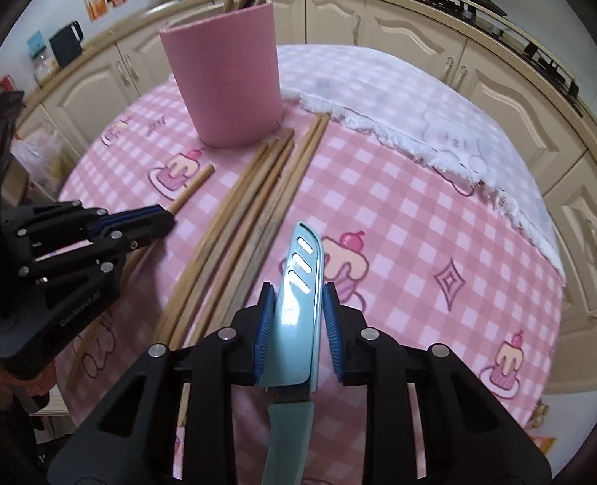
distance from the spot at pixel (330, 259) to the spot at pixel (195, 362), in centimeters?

The spot at pixel (330, 259) and the spot at pixel (195, 362) sit about 9.6 centimetres from each other.

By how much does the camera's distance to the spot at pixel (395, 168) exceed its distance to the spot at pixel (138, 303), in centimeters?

Compared with the spot at pixel (138, 303), the spot at pixel (395, 168) is farther from the lens by 3.6 centimetres.

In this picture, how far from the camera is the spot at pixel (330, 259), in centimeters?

The distance from the camera to the spot at pixel (330, 259) comes out to 13.8 centimetres.

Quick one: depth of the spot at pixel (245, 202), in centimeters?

The spot at pixel (245, 202) appears at a camera distance of 15.2 centimetres.

